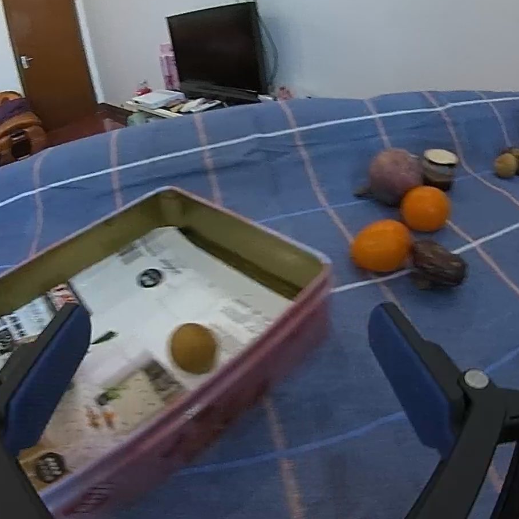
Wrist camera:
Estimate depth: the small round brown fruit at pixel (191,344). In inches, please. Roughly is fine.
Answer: The depth of the small round brown fruit at pixel (191,344) is 6 inches.
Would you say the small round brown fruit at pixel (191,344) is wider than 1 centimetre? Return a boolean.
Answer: True
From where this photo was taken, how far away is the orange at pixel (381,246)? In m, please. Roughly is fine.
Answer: In camera coordinates, the orange at pixel (381,246) has a depth of 0.21 metres.
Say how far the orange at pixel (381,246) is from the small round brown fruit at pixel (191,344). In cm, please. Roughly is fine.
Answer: Measured point to point, the orange at pixel (381,246) and the small round brown fruit at pixel (191,344) are 13 centimetres apart.
